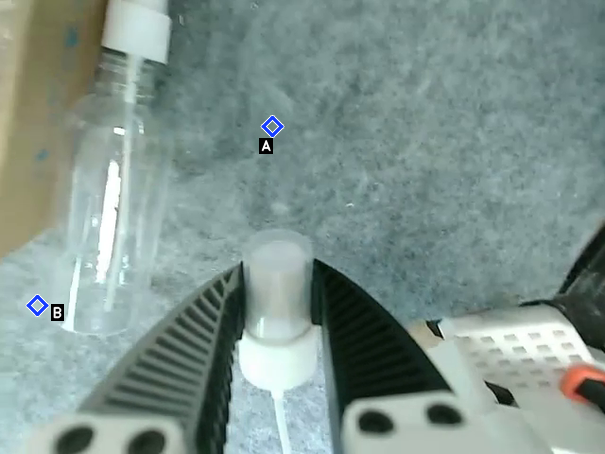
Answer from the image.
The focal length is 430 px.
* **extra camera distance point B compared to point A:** 6 cm
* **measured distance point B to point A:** 17 cm
